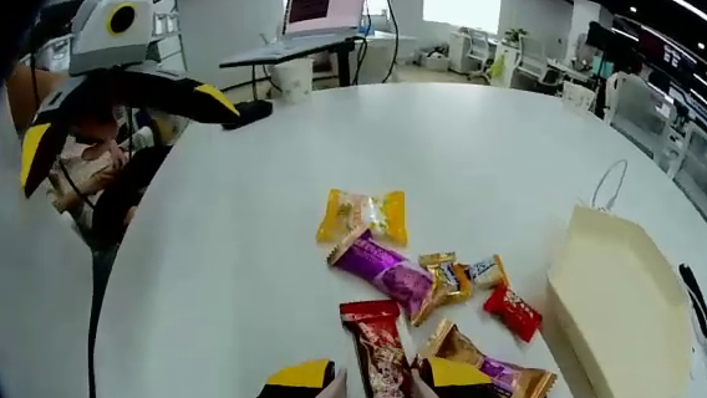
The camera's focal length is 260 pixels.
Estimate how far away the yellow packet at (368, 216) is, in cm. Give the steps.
Physical size ≈ 6.7 cm
Endpoints: (325, 214), (404, 219)
Size in pixels = √((404 − 325)² + (219 − 214)²) = 79 px
Depth = focal length × physical size / size in pixels = 260 × 6.7 / 79 = 22.1 cm
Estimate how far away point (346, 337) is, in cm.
15.9
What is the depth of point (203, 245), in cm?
20.7
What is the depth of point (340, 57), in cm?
66.5
